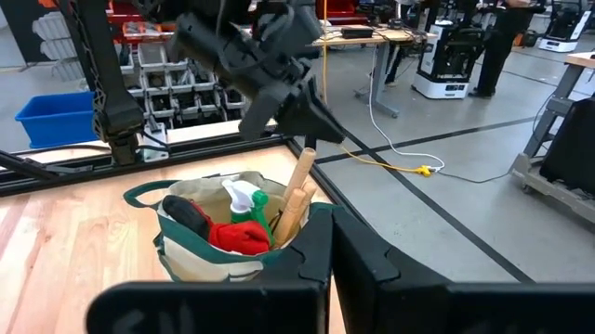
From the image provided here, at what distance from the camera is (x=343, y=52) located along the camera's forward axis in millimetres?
5304

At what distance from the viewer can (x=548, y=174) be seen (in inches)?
78.04

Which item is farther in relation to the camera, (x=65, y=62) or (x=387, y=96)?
(x=387, y=96)

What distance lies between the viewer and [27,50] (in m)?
3.712

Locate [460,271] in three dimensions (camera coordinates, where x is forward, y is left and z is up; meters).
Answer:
(1.482, -0.808, -0.519)

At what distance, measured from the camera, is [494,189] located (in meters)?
2.070

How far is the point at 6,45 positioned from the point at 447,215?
519.7cm

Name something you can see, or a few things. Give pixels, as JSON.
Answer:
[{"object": "red-black glove", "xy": [224, 233]}]

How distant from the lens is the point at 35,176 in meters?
0.572

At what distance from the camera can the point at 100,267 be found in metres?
0.443

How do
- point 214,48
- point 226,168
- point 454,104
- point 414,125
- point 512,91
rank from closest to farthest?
1. point 214,48
2. point 226,168
3. point 414,125
4. point 454,104
5. point 512,91

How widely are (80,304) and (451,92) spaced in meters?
3.873

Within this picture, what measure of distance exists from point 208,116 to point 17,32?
3.241m

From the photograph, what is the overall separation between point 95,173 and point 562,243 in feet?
7.255

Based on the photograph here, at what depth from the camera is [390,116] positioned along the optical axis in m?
3.078

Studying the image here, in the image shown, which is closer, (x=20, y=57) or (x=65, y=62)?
(x=65, y=62)

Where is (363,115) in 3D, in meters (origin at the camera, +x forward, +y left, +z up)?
(3.082, -0.657, 0.542)

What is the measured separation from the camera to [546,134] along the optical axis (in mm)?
2205
